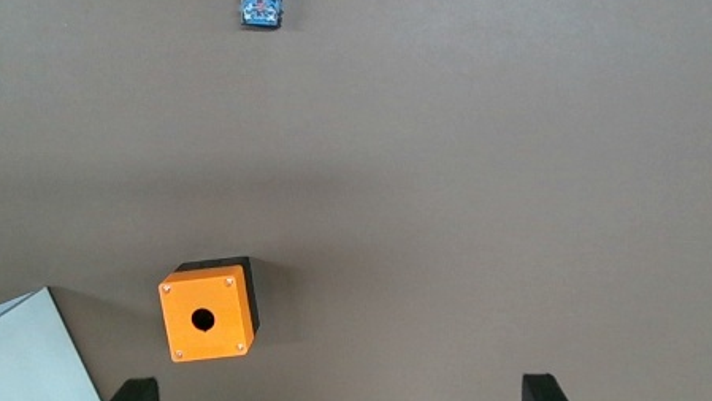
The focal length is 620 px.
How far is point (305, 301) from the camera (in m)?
0.633
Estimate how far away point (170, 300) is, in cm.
56.9
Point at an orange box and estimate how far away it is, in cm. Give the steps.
Position in the image: (208, 295)
Opposite edges: (163, 314), (256, 304)
Span in the image = sqrt((256 - 163)^2 + (314 - 304)^2) = 94 px
Actual span: about 8.7 cm
Distance = focal length * actual span / span in the image = 620 * 8.7 / 94 = 57.4 cm
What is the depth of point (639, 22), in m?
0.589
